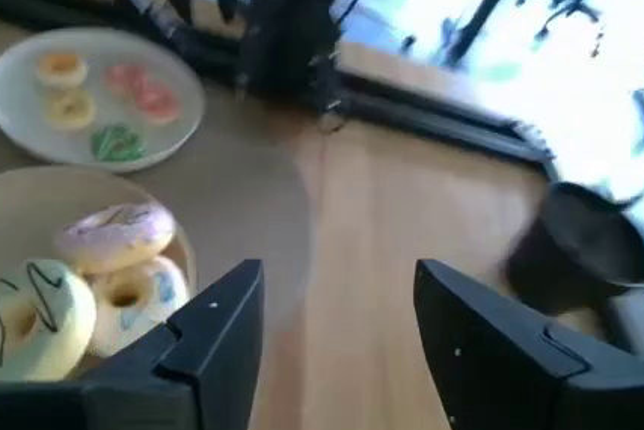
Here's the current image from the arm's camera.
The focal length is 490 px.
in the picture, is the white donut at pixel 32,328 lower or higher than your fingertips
Lower.
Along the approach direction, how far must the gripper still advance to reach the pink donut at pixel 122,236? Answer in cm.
20.0 centimetres.
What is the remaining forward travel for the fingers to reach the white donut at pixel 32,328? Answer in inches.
5.8 inches.
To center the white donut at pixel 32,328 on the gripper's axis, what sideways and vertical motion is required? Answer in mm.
171 millimetres left and 120 millimetres down.
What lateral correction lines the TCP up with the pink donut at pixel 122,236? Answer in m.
0.130 metres left.
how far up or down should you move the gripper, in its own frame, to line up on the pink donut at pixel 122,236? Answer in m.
0.084 metres down.
